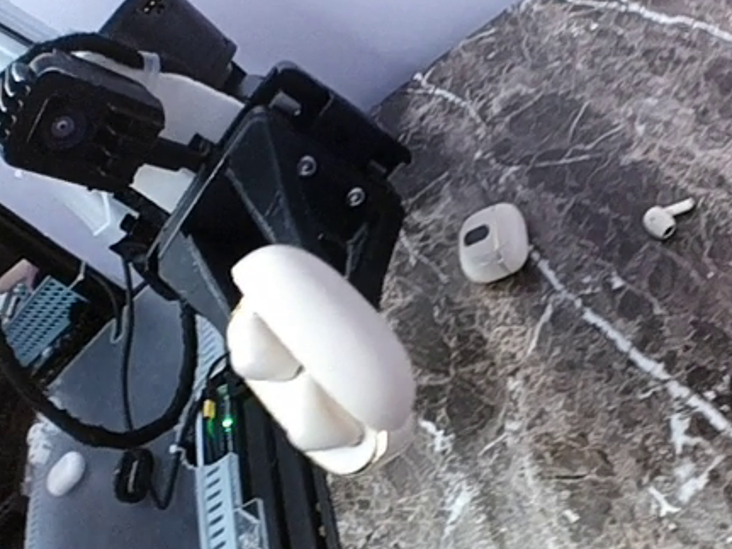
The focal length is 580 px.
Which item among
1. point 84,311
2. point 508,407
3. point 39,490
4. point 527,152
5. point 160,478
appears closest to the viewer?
point 508,407

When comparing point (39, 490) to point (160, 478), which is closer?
point (160, 478)

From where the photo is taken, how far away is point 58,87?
15.0 cm

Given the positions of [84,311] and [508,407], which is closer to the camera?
[508,407]

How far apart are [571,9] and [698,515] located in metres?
0.450

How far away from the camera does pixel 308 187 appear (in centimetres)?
19.0

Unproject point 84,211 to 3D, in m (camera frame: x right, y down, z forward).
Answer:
(-0.208, -0.047, 0.394)

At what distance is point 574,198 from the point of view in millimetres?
360

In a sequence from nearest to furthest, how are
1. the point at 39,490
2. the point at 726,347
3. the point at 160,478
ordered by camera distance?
the point at 726,347, the point at 160,478, the point at 39,490

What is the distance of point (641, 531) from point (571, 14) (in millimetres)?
442

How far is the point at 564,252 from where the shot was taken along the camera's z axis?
0.341 metres

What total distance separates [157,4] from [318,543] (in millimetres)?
318

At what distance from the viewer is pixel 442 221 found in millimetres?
428

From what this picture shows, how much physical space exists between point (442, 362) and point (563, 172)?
15.4cm

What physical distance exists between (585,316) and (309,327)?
0.234 meters

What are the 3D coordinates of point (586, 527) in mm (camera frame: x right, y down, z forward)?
(103, 119, 242)

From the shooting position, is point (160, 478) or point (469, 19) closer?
point (160, 478)

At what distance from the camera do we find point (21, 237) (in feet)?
2.108

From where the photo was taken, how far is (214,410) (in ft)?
1.591

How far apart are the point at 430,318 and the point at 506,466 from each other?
122 millimetres

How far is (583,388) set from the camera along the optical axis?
285mm

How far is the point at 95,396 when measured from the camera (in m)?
0.654

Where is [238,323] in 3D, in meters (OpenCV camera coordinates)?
(-0.030, 0.011, 0.134)
